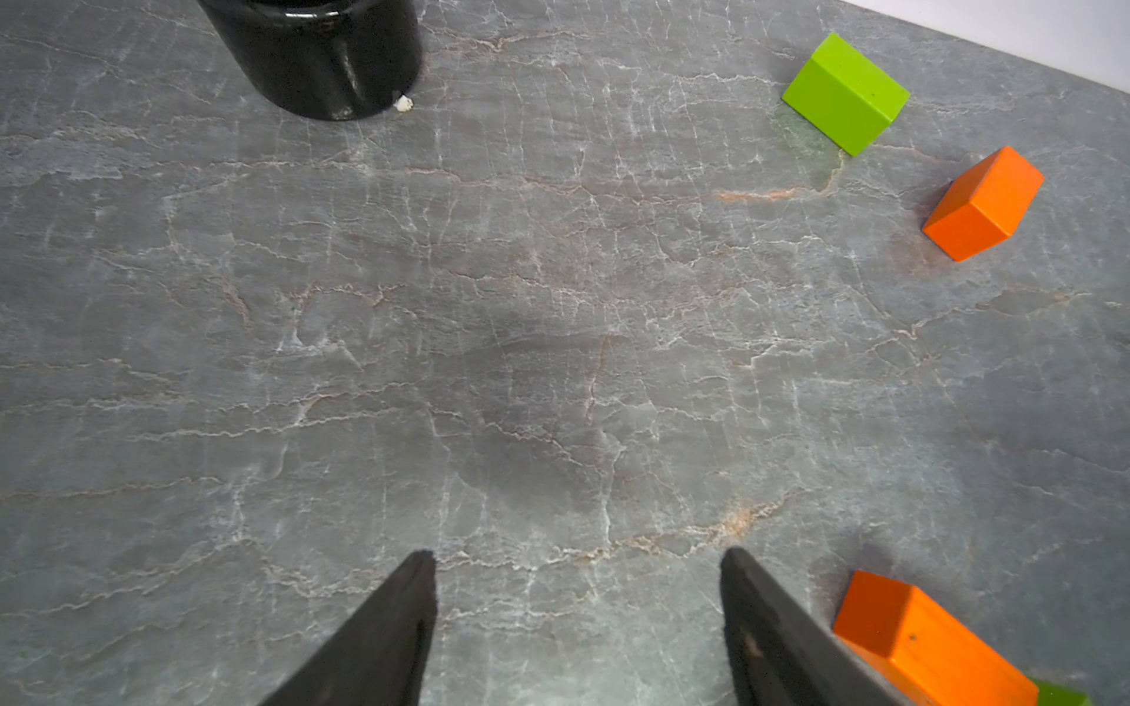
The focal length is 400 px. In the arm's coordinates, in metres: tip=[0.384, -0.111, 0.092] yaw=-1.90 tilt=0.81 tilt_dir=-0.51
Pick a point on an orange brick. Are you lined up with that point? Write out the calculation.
Orange brick: at (924, 650)
Where the gripper would land if lowered vertically: (536, 537)
Offset right in the picture ≈ 0.144 m
Offset up in the picture ≈ -0.038 m
Picture right, in the arm's axes = (cos(yaw), sin(yaw)) = (cos(-1.90), sin(-1.90)) = (-0.323, -0.946)
Picture up, in the arm's axes = (-sin(yaw), cos(yaw)) = (0.946, -0.323)
Move = offset right × picture right + offset up × picture up = 0.144 × (-0.323, -0.946) + (-0.038) × (0.946, -0.323) = (-0.082, -0.124) m
New position = tip + move = (0.384, -0.111) + (-0.082, -0.124) = (0.302, -0.235) m
Length of the move = √((-0.082)² + (-0.124)²) = 0.149 m
Lined up (within 0.02 m)? 0.149 ≥ 0.02, so no
